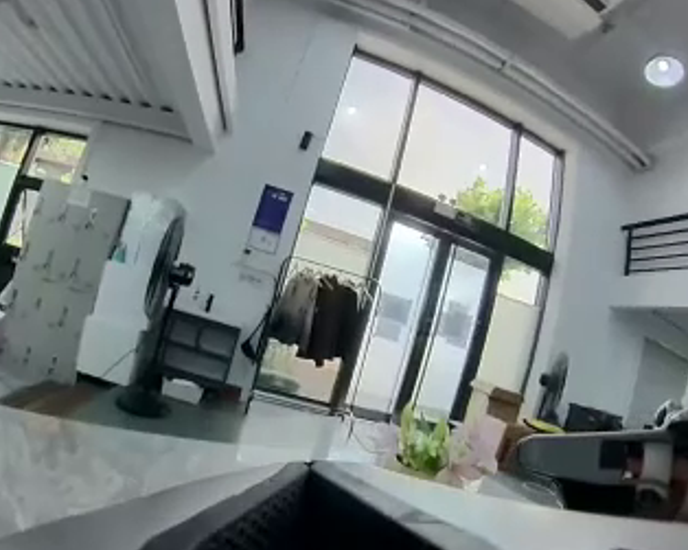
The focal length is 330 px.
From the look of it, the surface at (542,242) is 4.6 metres from the camera.
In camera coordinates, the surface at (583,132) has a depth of 4.6 metres.
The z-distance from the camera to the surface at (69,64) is 2.3 metres.
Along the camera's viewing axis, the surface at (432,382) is 4.0 metres out.
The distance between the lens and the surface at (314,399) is 3.6 metres.
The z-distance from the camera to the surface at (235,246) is 3.2 metres.
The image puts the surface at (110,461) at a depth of 0.3 metres.
